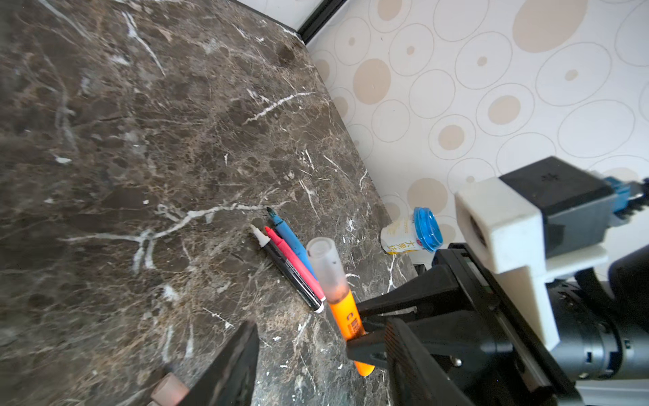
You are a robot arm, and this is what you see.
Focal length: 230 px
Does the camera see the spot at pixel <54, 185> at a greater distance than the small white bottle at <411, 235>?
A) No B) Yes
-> A)
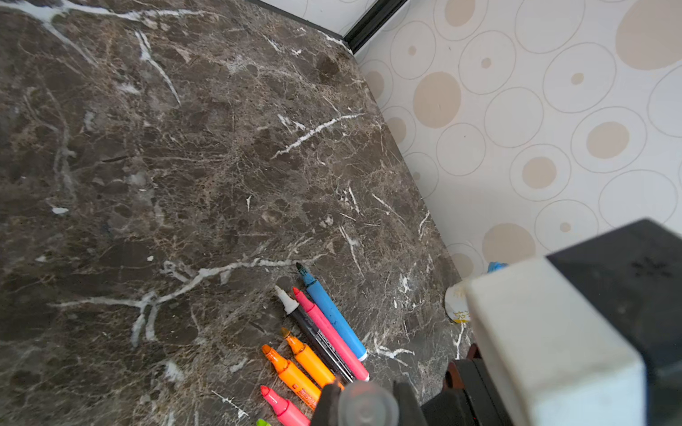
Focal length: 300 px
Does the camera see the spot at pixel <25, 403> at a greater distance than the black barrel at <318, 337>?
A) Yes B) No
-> B)
